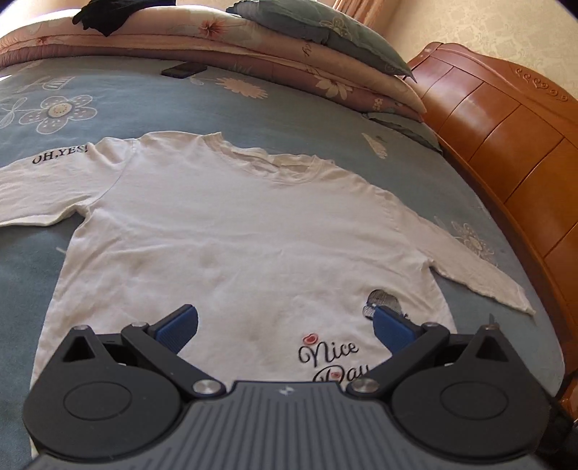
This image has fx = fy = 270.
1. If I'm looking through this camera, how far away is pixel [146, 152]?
approximately 32.2 centimetres
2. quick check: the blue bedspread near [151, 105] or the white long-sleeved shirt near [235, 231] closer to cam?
the white long-sleeved shirt
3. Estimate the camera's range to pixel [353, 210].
approximately 41.1 centimetres
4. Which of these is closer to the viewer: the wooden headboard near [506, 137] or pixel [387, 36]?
the wooden headboard near [506, 137]
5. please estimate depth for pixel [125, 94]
approximately 42.7 centimetres
